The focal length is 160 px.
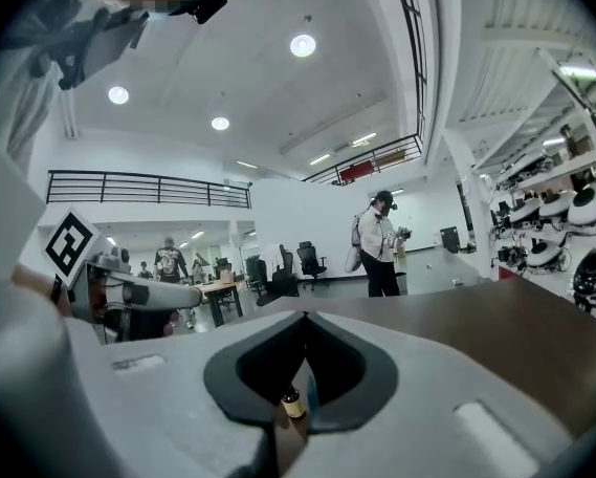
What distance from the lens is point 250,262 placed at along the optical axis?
469.6 centimetres

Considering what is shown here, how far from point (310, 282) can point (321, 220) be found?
66.91 inches

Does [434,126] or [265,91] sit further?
[265,91]

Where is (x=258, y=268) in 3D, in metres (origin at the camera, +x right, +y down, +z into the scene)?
(-1.164, 0.870, 4.544)

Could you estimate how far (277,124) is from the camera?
5.431 meters

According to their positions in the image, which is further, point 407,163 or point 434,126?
point 407,163

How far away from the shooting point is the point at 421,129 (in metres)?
3.147

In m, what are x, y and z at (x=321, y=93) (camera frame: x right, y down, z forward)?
(0.706, -4.932, 4.212)

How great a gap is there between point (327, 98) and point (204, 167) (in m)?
4.868

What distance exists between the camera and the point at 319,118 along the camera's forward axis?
5.478 m

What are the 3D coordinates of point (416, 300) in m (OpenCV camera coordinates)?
(0.444, 0.235, 0.489)

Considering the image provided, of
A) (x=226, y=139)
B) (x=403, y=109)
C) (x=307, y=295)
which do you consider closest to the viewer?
(x=307, y=295)

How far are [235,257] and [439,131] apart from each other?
555.6 cm

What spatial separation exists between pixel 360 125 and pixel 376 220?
22.200 feet

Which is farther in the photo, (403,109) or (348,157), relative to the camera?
(348,157)

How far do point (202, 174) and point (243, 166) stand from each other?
8.367ft

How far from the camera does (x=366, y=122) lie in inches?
222.25

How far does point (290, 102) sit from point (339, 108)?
1955 mm

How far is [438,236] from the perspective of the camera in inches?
162.77

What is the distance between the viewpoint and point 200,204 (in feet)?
13.765

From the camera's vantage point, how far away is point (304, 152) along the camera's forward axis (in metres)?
7.561

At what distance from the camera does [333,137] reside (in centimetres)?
665.7

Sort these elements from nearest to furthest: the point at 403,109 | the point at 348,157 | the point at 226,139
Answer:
the point at 403,109, the point at 226,139, the point at 348,157
